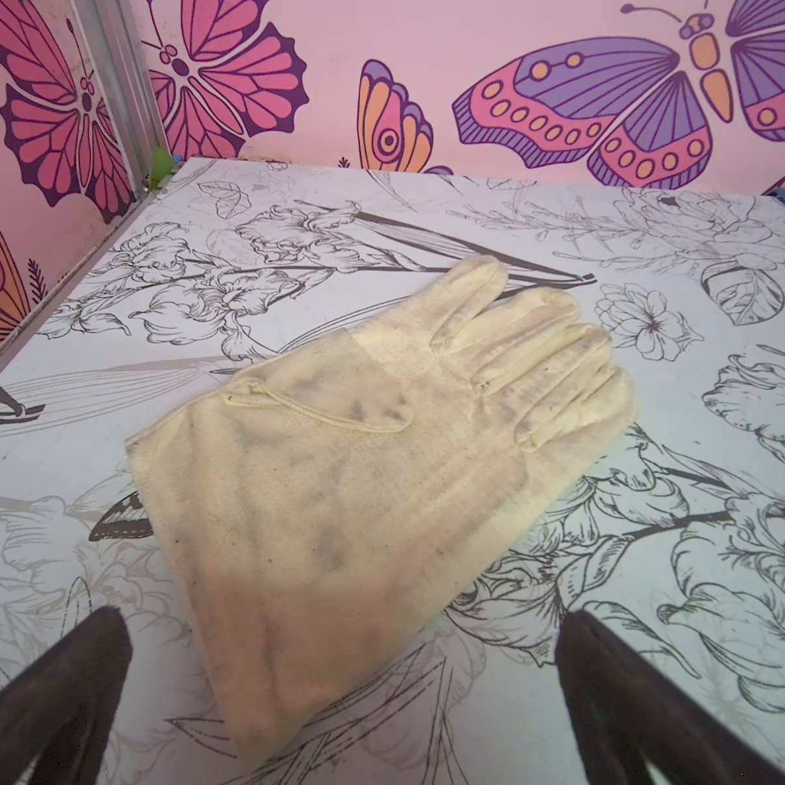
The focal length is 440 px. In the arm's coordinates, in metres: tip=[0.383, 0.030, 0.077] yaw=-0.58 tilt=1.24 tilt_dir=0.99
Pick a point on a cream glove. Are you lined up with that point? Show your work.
Cream glove: pixel (384, 441)
Spot straight below the gripper: (346, 704)
Error right in the image: about 0.018 m
Error up in the image: about 0.093 m
Image right, in the arm's axes = (cos(yaw), sin(yaw)) = (cos(-0.58), sin(-0.58)) = (0.836, -0.548)
Image up, in the arm's axes = (-sin(yaw), cos(yaw)) = (0.548, 0.836)
Move = error right * image right + error up * image up = 0.018 * (0.836, -0.548) + 0.093 * (0.548, 0.836) = (0.066, 0.068) m
New position = tip + move = (0.383, 0.030) + (0.066, 0.068) = (0.449, 0.098) m
Distance to move = sqrt(0.066^2 + 0.068^2) = 0.095 m
Lined up (within 0.02 m)? 0.095 >= 0.02, so no
